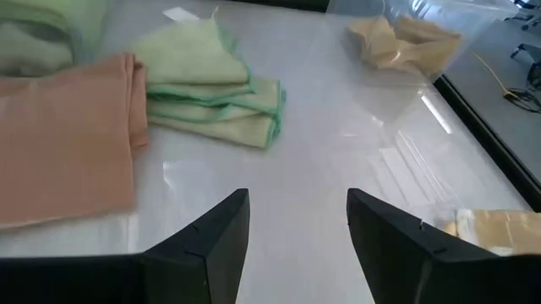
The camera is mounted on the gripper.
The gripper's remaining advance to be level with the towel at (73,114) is 0.130 metres.
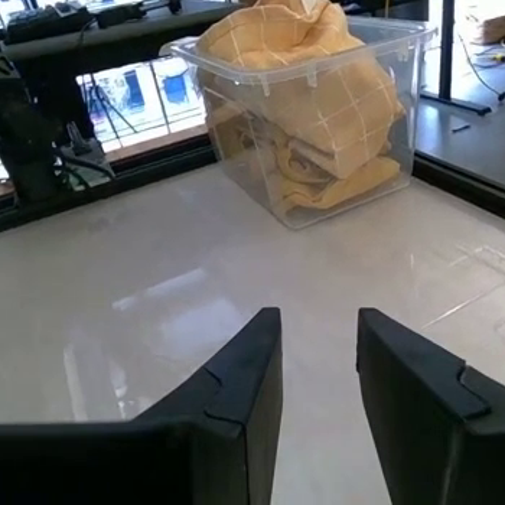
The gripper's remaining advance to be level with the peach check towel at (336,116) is 0.319 metres.
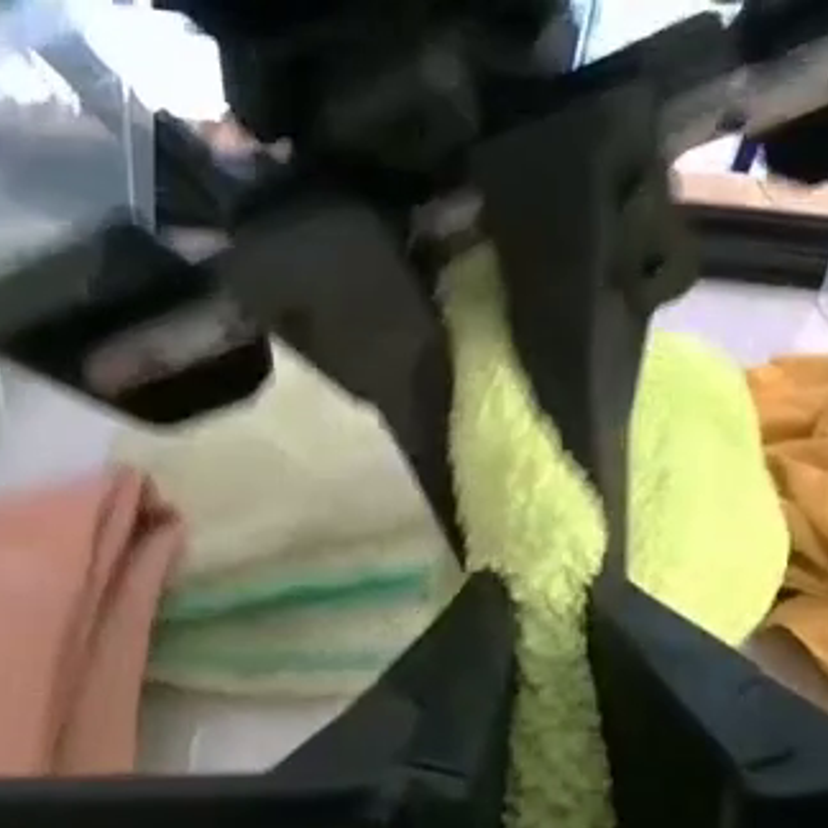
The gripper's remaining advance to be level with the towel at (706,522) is 0.031 metres.
